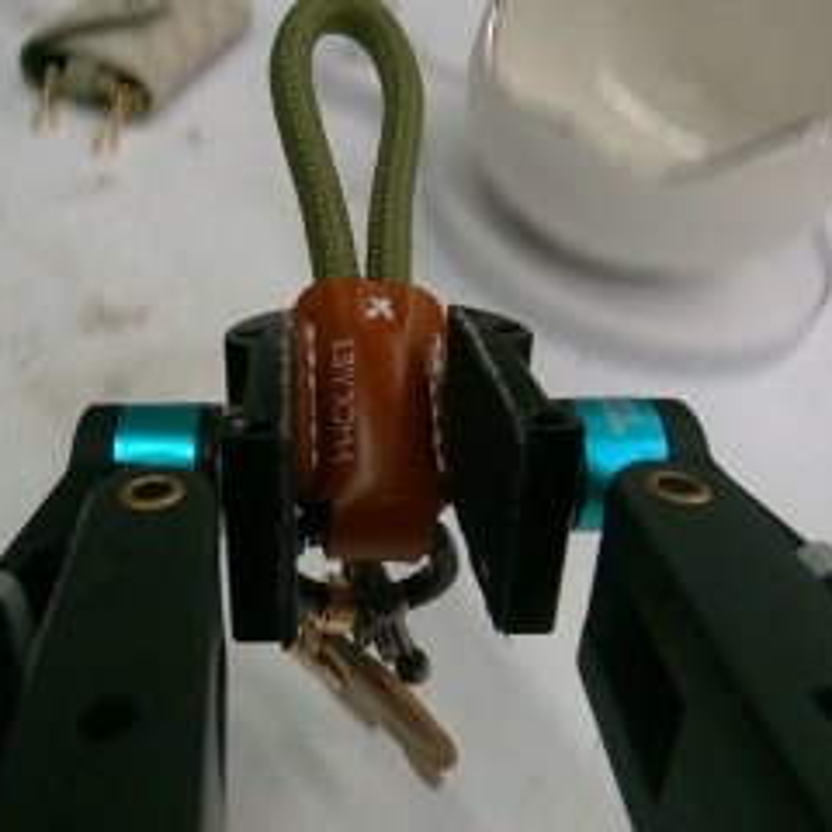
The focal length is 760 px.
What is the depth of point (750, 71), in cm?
28.1
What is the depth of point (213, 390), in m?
0.235
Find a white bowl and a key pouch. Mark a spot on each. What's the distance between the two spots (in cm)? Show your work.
White bowl: pixel (681, 119), depth ≈ 30.1 cm
Key pouch: pixel (147, 43), depth ≈ 31.9 cm
Difference across the image ≈ 22.2 cm
Depth difference = 31.9 − 30.1 = 1.8 cm
Straight-line distance = √(difference across the image² + depth difference²) = √(22.2² + 1.8²) = 22.3 cm
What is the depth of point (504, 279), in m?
0.273
